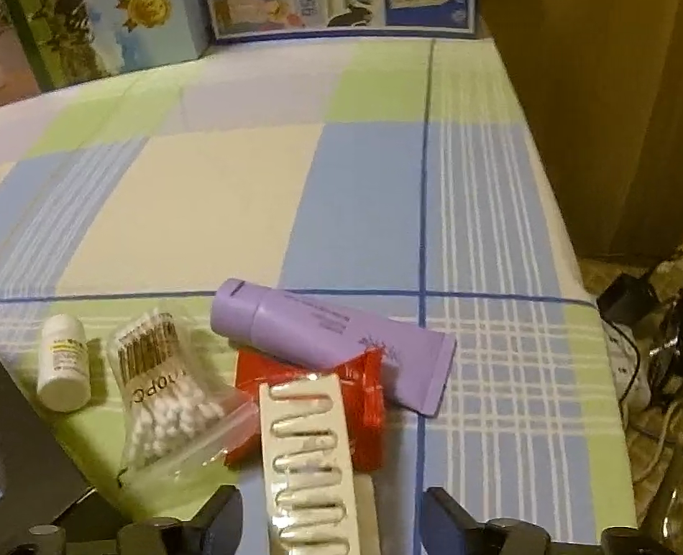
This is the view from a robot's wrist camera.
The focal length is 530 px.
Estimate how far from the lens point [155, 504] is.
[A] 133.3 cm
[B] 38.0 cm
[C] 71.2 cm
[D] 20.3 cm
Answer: D
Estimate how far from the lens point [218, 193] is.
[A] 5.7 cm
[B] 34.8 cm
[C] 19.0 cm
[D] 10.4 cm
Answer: B
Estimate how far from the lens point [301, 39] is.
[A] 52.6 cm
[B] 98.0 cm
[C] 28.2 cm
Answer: A
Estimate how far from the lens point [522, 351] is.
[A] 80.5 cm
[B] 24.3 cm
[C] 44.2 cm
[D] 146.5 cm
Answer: B
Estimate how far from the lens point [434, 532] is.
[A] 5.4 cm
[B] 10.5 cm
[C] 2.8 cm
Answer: B
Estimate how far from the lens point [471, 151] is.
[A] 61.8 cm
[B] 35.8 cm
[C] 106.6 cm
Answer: B
